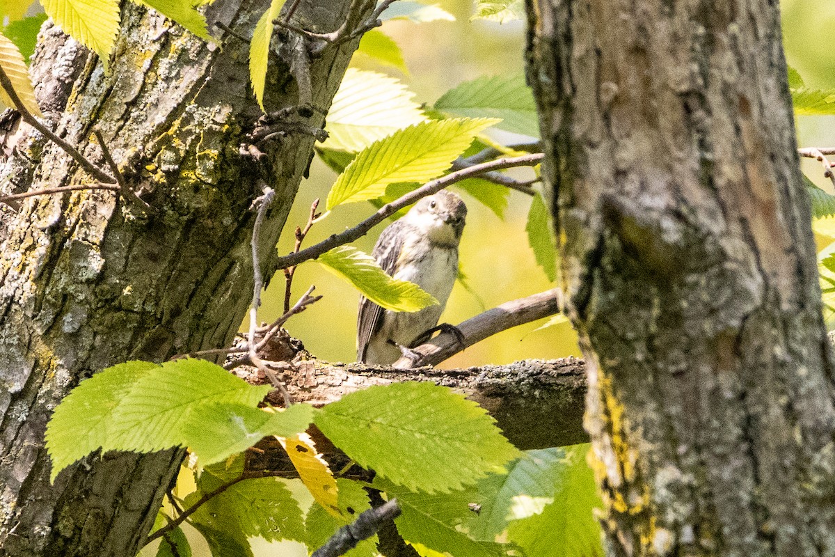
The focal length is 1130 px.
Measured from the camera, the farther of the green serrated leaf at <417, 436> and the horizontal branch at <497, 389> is the horizontal branch.
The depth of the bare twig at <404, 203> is 25.4 inches.
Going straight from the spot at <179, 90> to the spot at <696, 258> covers 12.2 inches.
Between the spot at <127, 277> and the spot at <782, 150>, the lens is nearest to the spot at <782, 150>.
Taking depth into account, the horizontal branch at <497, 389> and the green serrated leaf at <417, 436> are 7.2 inches apart.
